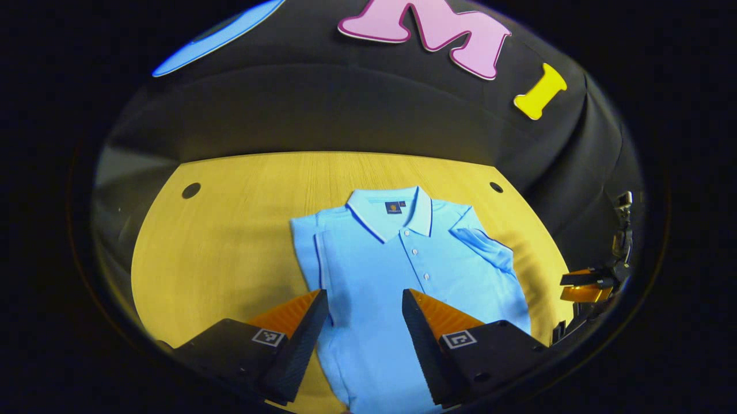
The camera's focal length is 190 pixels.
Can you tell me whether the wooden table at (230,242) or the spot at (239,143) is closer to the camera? the wooden table at (230,242)
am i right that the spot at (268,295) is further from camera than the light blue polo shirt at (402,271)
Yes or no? no
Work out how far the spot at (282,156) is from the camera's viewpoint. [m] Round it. 0.39 meters
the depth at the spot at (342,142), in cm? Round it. 40 centimeters
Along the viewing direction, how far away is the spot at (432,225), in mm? 317 millimeters
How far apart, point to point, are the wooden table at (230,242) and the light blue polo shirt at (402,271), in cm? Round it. 27 centimeters
